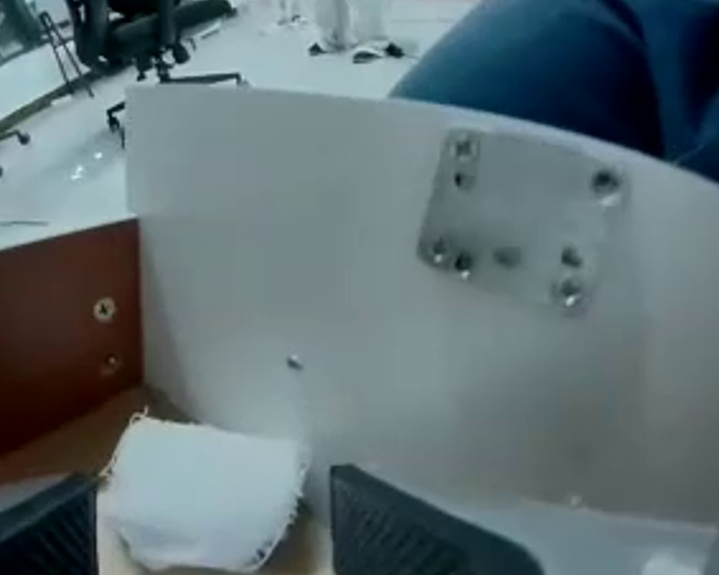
Of the spot at (95, 54) and the spot at (191, 72), the one with the larger depth is the spot at (191, 72).
For the spot at (95, 123) versus the spot at (224, 11), closer to the camera is the spot at (224, 11).
Relative to the camera, the spot at (44, 189) sits at a depth of 1125 millimeters.
The photo places the spot at (384, 77) at a depth of 1669 millimeters.
From the spot at (95, 123) to the spot at (95, 54) it is 714 millimeters.
Measured from the camera, the spot at (3, 187) is 1161 millimeters away.
